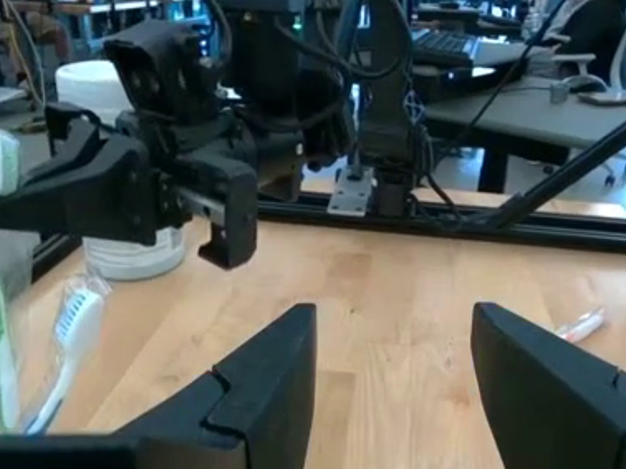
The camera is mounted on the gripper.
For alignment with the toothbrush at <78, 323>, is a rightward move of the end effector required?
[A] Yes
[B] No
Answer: [B] No
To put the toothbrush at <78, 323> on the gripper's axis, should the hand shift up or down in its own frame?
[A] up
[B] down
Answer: [B] down
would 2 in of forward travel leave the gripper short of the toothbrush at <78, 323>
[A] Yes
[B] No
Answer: [A] Yes
